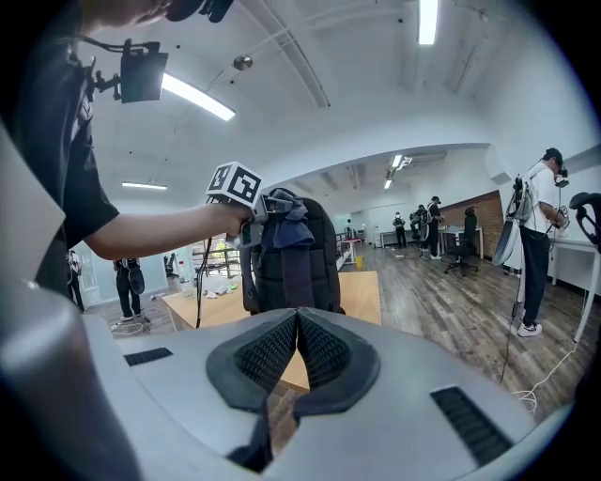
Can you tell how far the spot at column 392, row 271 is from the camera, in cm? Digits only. 282
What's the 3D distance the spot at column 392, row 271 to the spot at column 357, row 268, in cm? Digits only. 95
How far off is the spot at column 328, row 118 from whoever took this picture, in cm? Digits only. 211
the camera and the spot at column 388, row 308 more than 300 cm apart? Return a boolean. false
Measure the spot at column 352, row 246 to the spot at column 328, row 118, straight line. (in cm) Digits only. 339
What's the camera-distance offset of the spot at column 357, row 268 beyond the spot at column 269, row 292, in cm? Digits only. 318
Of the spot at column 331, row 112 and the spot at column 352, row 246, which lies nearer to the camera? spot at column 331, row 112
